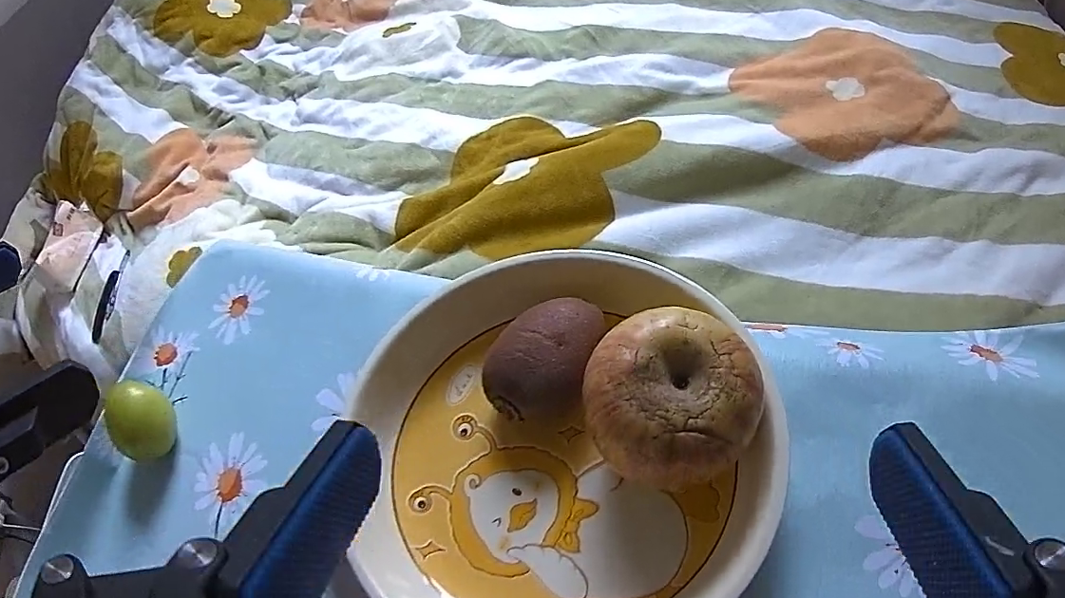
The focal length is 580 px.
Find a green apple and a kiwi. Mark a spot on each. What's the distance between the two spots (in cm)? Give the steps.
Green apple: at (141, 414), depth ≈ 25.4 cm
Kiwi: at (536, 363), depth ≈ 24.8 cm
Gap in the image plane ≈ 25.7 cm
Depth gap = 25.4 − 24.8 = 0.6 cm
Straight-line distance = √(gap in the image plane² + depth gap²) = √(25.7² + 0.6²) = 25.7 cm
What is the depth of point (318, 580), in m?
0.079
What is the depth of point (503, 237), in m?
0.586
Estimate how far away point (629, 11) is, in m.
0.824
